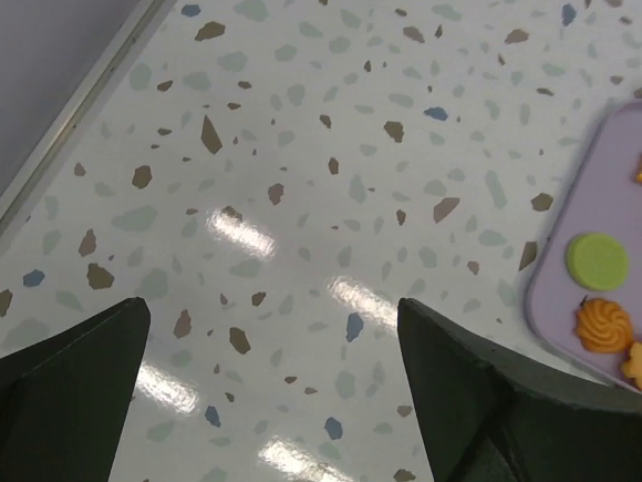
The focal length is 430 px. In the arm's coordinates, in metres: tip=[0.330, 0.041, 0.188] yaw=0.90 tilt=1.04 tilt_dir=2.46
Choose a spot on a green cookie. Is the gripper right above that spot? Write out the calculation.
Green cookie: at (596, 259)
Spot straight below the gripper: (273, 313)
Error right in the picture ≈ 0.245 m
Error up in the picture ≈ 0.040 m
Picture right, in the arm's axes = (cos(yaw), sin(yaw)) = (cos(0.90), sin(0.90)) = (0.622, 0.783)
Picture up, in the arm's axes = (-sin(yaw), cos(yaw)) = (-0.783, 0.622)
Move = error right × picture right + error up × picture up = 0.245 × (0.622, 0.783) + 0.040 × (-0.783, 0.622) = (0.121, 0.217) m
New position = tip + move = (0.330, 0.041) + (0.121, 0.217) = (0.451, 0.258) m
Length of the move = √(0.121² + 0.217²) = 0.248 m
Lined up (within 0.02 m)? 0.248 ≥ 0.02, so no
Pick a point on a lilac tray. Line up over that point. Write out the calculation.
Lilac tray: at (603, 203)
Spot straight below the gripper: (273, 313)
Error right in the picture ≈ 0.262 m
Error up in the picture ≈ 0.087 m
Picture right, in the arm's axes = (cos(yaw), sin(yaw)) = (cos(0.90), sin(0.90)) = (0.622, 0.783)
Picture up, in the arm's axes = (-sin(yaw), cos(yaw)) = (-0.783, 0.622)
Move = error right × picture right + error up × picture up = 0.262 × (0.622, 0.783) + 0.087 × (-0.783, 0.622) = (0.095, 0.259) m
New position = tip + move = (0.330, 0.041) + (0.095, 0.259) = (0.425, 0.300) m
Length of the move = √(0.095² + 0.259²) = 0.276 m
Lined up already (within 0.02 m)? 0.276 ≥ 0.02, so no
